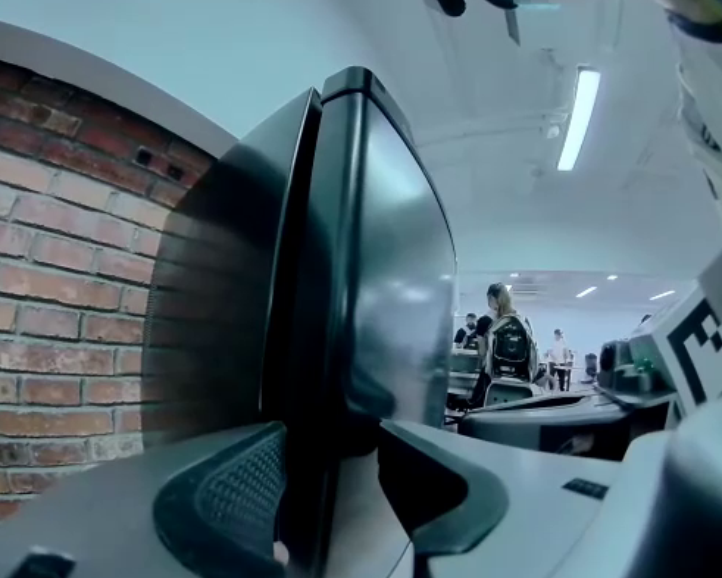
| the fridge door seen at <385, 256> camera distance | 11.3 cm |
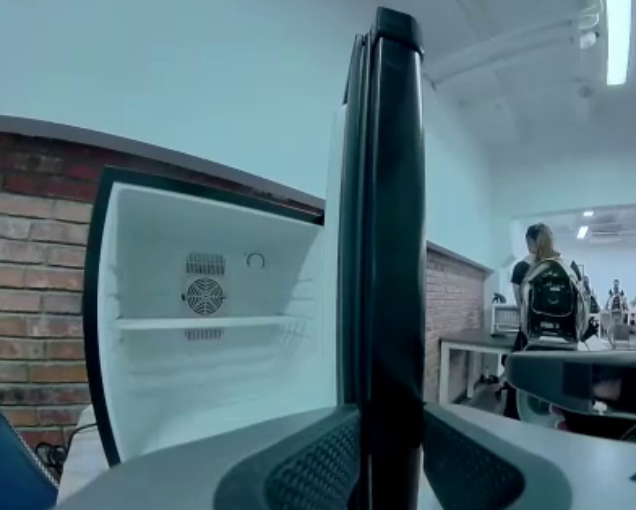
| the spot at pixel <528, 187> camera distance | 219.1 cm |
